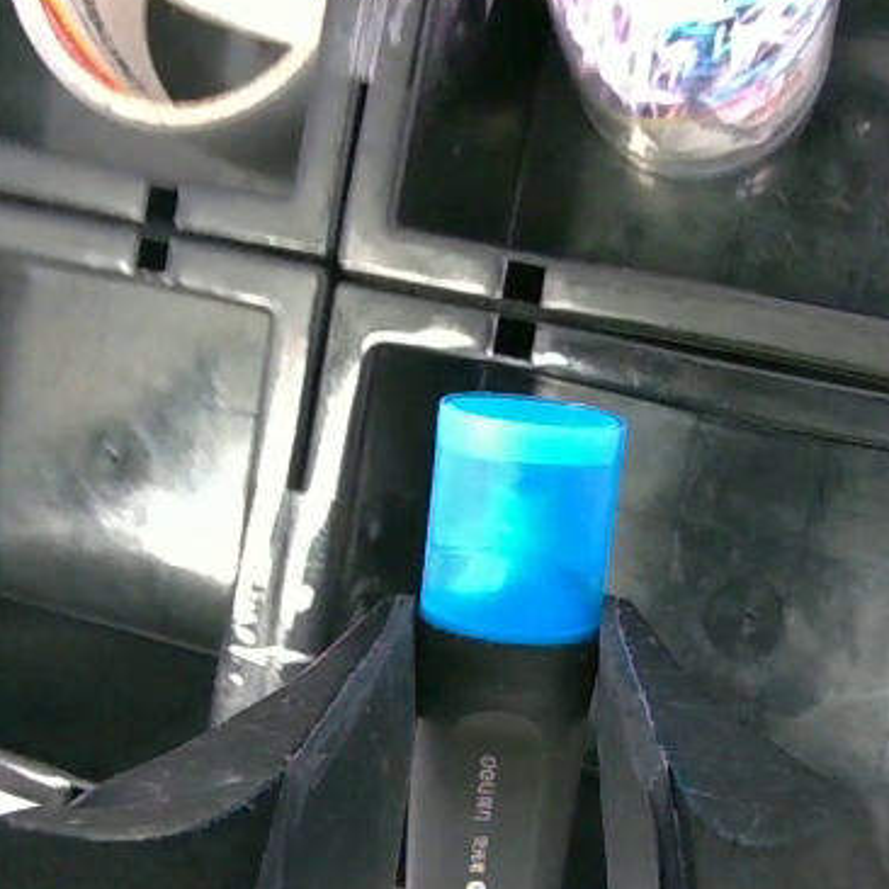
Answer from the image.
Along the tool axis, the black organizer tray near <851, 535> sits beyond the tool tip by 6.2 centimetres.
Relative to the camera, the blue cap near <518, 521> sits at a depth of 12.9 centimetres.
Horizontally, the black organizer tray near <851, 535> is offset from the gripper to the right.
